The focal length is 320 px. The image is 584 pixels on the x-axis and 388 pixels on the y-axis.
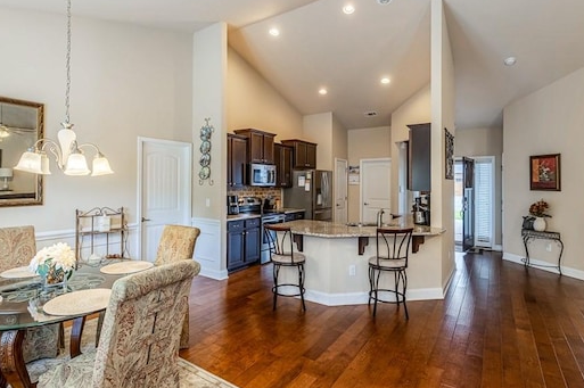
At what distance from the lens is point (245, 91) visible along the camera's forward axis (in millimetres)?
6041

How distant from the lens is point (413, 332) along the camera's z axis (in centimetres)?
322

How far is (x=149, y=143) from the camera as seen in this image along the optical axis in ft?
15.3

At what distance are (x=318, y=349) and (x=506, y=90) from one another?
5.56 m

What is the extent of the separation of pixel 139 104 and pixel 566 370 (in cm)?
540

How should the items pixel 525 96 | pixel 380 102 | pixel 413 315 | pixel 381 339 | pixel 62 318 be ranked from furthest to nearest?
1. pixel 380 102
2. pixel 525 96
3. pixel 413 315
4. pixel 381 339
5. pixel 62 318

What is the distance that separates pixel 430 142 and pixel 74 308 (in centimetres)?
414

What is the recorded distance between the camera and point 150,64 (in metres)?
4.58

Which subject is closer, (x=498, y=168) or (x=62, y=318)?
(x=62, y=318)

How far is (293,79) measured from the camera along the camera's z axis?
6.40 meters

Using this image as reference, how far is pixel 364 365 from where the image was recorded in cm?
263

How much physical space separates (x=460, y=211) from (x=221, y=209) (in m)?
5.29

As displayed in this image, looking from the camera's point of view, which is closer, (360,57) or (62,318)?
(62,318)

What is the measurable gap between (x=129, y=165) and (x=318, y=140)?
4562 mm

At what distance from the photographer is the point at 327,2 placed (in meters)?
4.44

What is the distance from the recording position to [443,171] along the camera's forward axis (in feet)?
13.8

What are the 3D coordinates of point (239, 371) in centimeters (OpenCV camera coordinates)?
(-41, 137, 251)

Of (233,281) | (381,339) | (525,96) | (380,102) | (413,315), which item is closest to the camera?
(381,339)

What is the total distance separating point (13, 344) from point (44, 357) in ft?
3.19

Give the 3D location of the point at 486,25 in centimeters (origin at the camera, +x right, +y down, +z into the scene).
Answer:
(261, -227, 432)

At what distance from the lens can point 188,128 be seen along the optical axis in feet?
16.7

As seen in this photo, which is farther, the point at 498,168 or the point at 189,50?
the point at 498,168

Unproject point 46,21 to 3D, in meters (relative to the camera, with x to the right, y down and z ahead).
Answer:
(-2.78, -1.96, 3.48)
